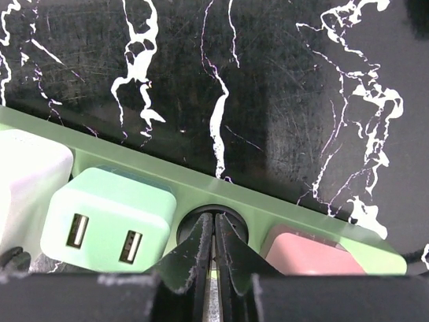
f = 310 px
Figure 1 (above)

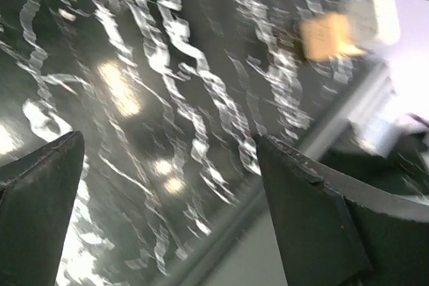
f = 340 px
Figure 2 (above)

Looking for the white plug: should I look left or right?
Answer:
Right.
